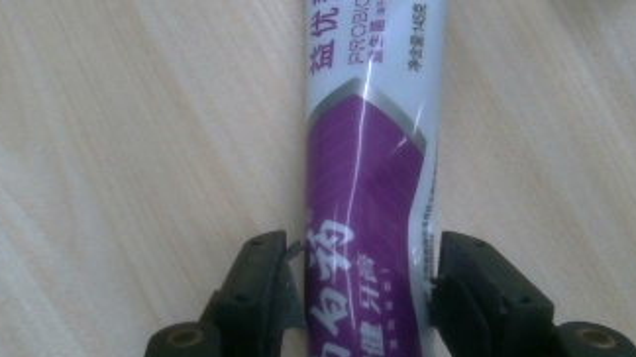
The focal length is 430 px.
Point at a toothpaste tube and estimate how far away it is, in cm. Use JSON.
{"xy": [373, 38], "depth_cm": 10.1}
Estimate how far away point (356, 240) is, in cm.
9.5
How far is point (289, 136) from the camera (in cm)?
12.4
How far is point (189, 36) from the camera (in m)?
0.124
